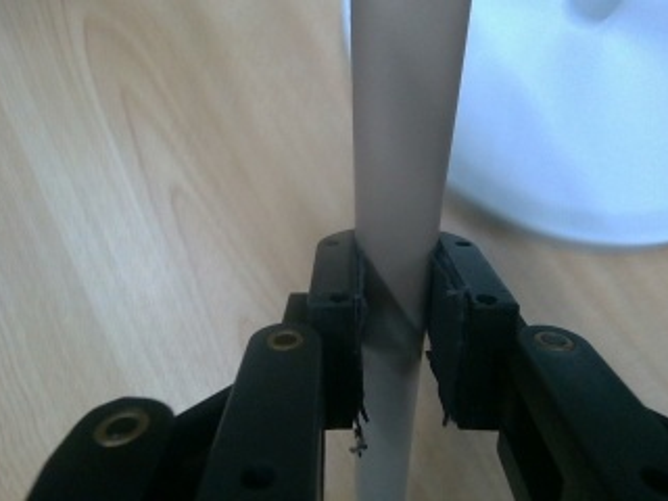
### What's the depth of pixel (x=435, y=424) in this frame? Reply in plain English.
It's 16.2 centimeters away.

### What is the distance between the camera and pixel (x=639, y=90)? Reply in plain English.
Roughly 18.0 centimeters from the viewpoint.

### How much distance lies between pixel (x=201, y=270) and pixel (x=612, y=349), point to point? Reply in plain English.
Approximately 15.9 centimeters.

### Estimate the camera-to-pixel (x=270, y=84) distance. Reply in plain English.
About 19.2 centimeters from the camera.

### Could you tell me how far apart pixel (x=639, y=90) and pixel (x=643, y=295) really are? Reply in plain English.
Roughly 8.3 centimeters.

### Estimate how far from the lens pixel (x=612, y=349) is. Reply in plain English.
16.7 centimeters, roughly.

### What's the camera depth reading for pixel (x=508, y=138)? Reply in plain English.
17.6 centimeters from the camera.

